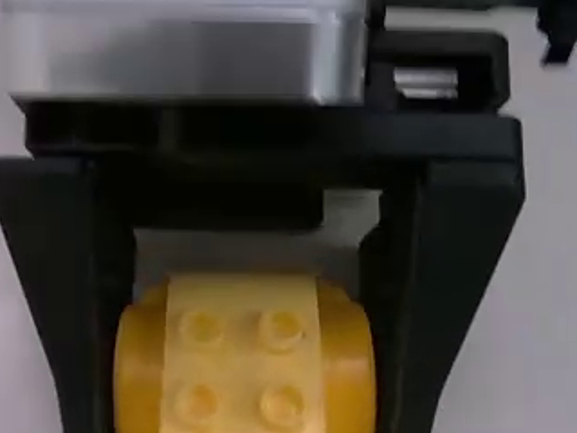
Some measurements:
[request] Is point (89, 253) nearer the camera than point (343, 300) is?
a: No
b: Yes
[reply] b
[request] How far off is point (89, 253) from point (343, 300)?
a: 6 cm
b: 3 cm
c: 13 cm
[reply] a
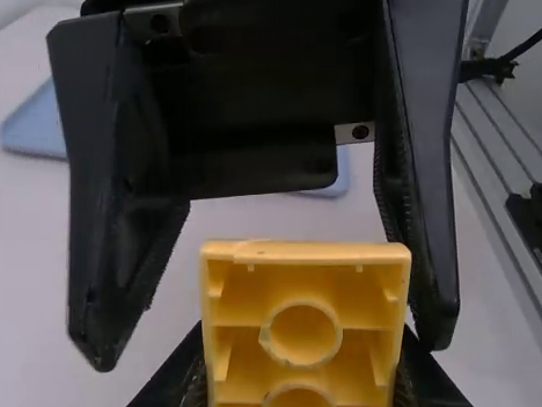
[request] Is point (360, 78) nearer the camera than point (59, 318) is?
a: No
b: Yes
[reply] b
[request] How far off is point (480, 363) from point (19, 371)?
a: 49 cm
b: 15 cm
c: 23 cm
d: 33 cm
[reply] d
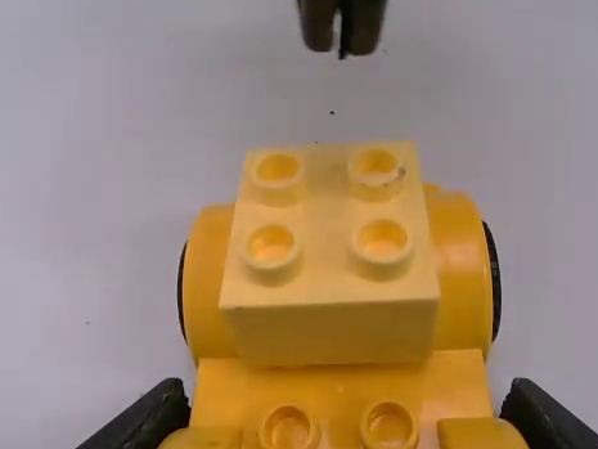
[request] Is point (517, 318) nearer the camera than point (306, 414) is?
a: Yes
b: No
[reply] b
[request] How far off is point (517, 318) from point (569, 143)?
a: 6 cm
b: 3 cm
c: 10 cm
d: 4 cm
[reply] a
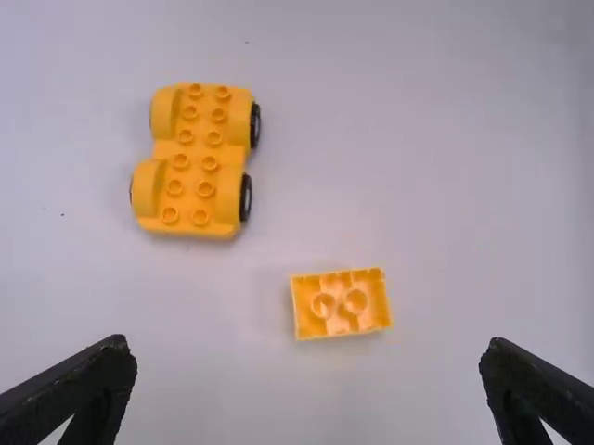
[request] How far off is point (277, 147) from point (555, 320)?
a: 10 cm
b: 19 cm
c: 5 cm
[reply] b
